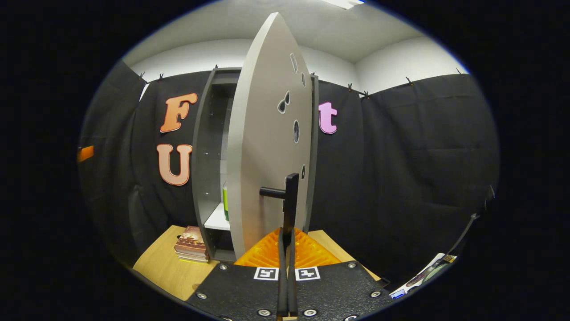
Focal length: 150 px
1. Is pixel (x=319, y=214) more in the foreground than pixel (x=221, y=207)?
no
2. How far would I have to move to get from pixel (x=178, y=237) to pixel (x=377, y=204) in a straight line? Tell me briefly.
Looks like 42 centimeters.
3. In three-dimensional space, how far apart are pixel (x=319, y=214) and pixel (x=210, y=131)? Tell me briefly.
About 29 centimeters.
